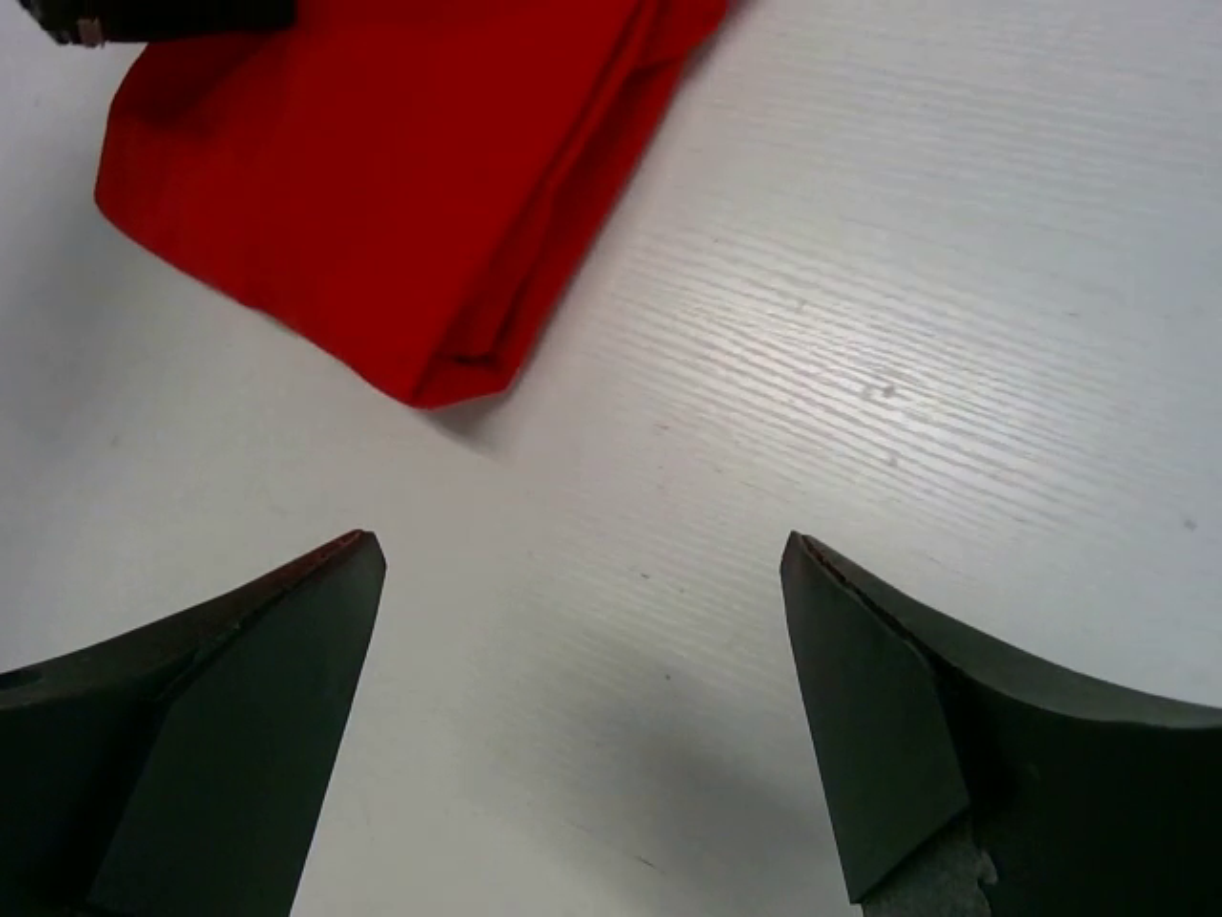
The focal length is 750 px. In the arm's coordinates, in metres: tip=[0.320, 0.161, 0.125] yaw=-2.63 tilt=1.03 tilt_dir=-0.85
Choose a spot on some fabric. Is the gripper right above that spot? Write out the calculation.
Fabric: pixel (392, 172)
Where the gripper would land: (703, 552)
Offset right in the picture ~ -0.099 m
Offset up in the picture ~ 0.130 m
Picture right, in the arm's axes = (cos(yaw), sin(yaw)) = (cos(-2.63), sin(-2.63)) = (-0.872, -0.490)
Picture up, in the arm's axes = (-sin(yaw), cos(yaw)) = (0.490, -0.872)
Move = offset right * picture right + offset up * picture up = -0.099 * (-0.872, -0.490) + 0.130 * (0.490, -0.872) = (0.150, -0.065) m
New position = tip + move = (0.320, 0.161) + (0.150, -0.065) = (0.470, 0.096) m
Length of the move = sqrt(0.150**2 + (-0.065)**2) = 0.163 m
Lined up (within 0.02 m)? 0.163 >= 0.02, so no
